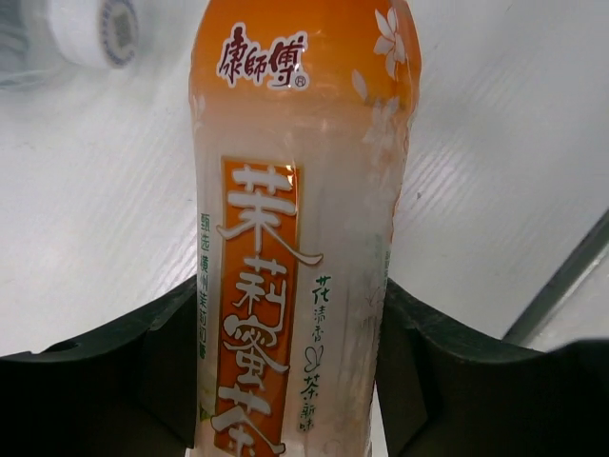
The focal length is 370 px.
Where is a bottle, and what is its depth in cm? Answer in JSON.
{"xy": [305, 88], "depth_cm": 7.7}
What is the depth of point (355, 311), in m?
0.093
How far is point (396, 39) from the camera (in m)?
0.082
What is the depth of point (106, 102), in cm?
17.8
